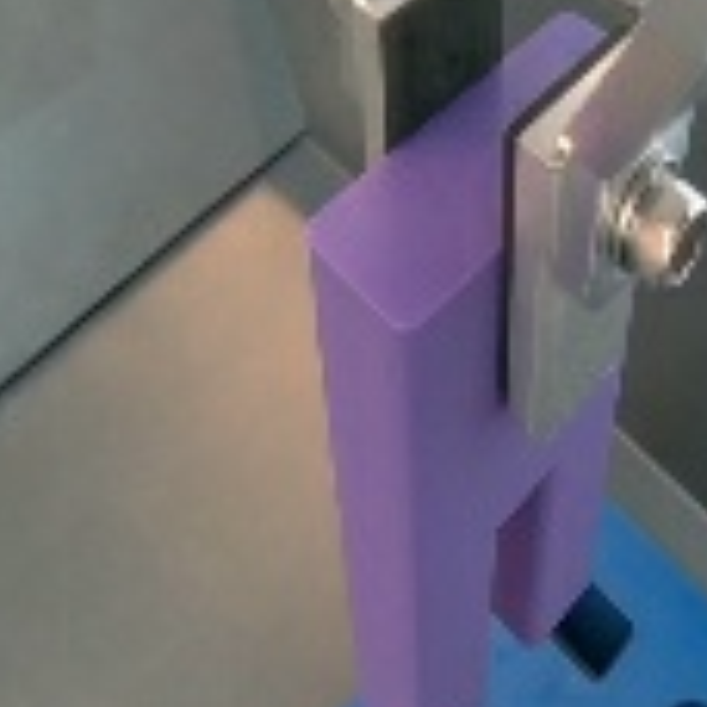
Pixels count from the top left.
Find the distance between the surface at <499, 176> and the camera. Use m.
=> Somewhere near 0.136 meters.
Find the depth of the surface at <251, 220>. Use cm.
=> Depth: 58.3 centimeters.
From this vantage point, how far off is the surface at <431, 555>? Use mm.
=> 157 millimeters, roughly.
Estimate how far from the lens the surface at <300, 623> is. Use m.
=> I'd estimate 0.457 meters.
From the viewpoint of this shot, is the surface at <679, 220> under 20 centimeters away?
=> yes
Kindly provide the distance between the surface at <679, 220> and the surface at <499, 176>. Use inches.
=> It comes to 1.3 inches.
